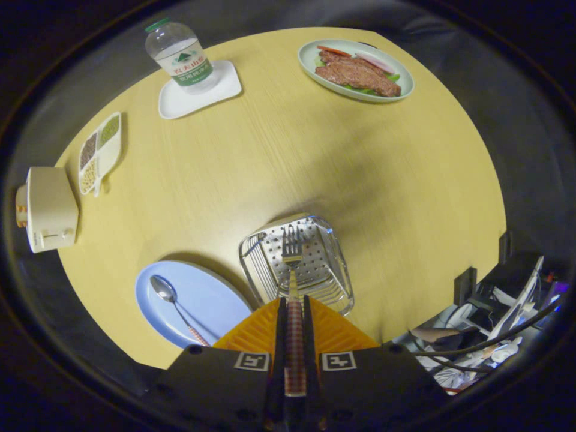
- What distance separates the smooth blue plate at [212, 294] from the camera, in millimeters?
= 232
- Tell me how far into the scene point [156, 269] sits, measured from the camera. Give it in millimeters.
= 218
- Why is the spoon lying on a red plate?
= It isn't; that plate is blue.
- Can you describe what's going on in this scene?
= A gripper is holding a fork above a metal rack or basket on a light wooden table. Around it are a blue plate with a spoon, a bottle on a white plate, a plate of what looks like meat with greens, and a divided dish of small grains or seasonings. Dark fabric surrounds the table, with some clutter off to the lower right.
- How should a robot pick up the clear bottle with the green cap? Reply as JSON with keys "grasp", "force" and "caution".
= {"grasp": "around the middle of the body, from the side", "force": "gentle but firm", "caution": "keep it upright and avoid squeezing hard, since the clear body may dent"}
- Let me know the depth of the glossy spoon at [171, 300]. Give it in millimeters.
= 229
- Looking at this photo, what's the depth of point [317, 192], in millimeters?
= 240
